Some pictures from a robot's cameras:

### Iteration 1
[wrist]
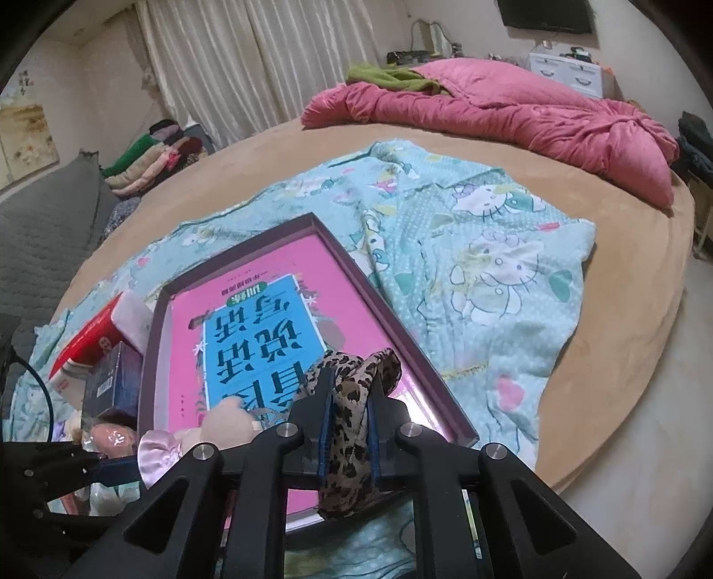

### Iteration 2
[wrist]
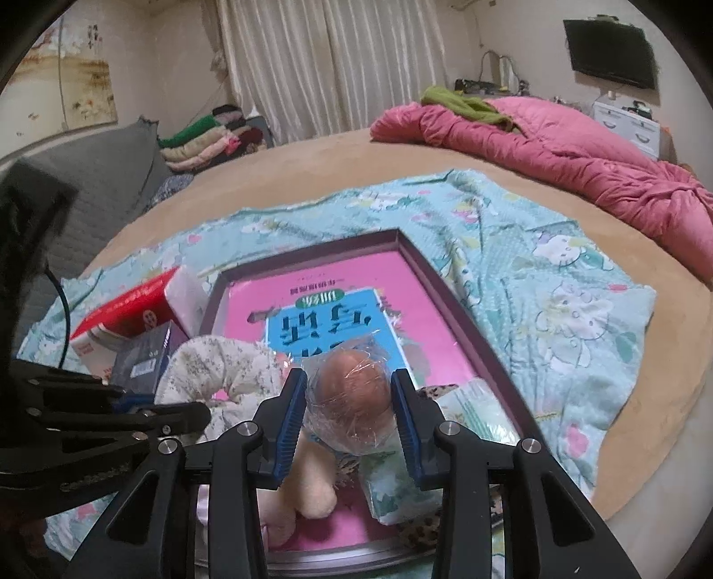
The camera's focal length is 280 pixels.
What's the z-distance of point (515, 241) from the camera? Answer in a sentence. Point (515, 241) is at a depth of 29.2 cm.
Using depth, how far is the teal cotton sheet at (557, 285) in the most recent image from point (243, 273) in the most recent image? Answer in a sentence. The distance from the teal cotton sheet at (557, 285) in the most recent image to point (243, 273) in the most recent image is 35.6 cm.
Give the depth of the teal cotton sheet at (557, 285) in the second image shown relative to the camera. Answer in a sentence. The camera sees the teal cotton sheet at (557, 285) in the second image shown at a depth of 23.0 cm.
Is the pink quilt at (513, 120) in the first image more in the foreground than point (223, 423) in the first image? no
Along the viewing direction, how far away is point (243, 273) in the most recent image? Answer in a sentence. Along the camera's viewing axis, point (243, 273) in the most recent image is 31.3 cm out.
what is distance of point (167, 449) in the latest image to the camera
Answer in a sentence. Relative to the camera, point (167, 449) in the latest image sits at a depth of 6.0 cm.
